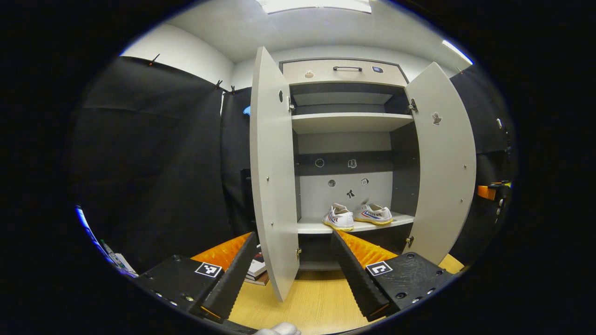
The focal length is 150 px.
Query: is the spot at column 381, row 97 more distant from the lens than the spot at column 280, row 166
Answer yes or no.
Result: yes
Query: Looking at this photo, would you say the spot at column 334, row 97 is nearer to the camera than the spot at column 245, row 80? Answer yes or no.
Result: yes
Query: Tell me the distance from the viewpoint to the spot at column 211, row 94. In cm, please. No need to be exact. Spell it out.
Result: eighty centimetres
Query: Pick the nearer of the spot at column 362, row 90 and the spot at column 241, row 101.
Result: the spot at column 362, row 90
